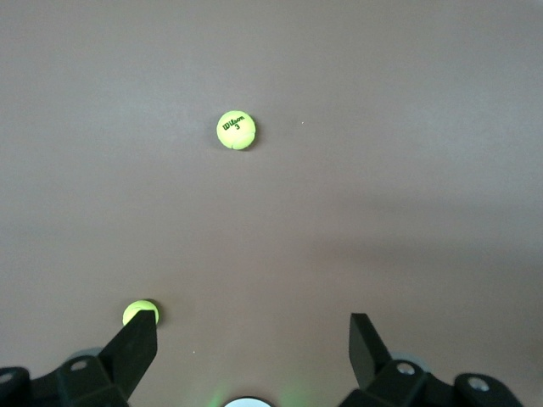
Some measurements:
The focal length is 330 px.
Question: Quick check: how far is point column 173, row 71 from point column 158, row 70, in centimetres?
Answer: 2.9 cm

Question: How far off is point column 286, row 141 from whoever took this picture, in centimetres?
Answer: Around 63.2 cm.

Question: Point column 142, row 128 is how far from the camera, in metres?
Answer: About 0.636 m.

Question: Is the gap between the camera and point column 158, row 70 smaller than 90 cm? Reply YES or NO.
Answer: YES

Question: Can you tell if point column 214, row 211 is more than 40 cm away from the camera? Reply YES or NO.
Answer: YES

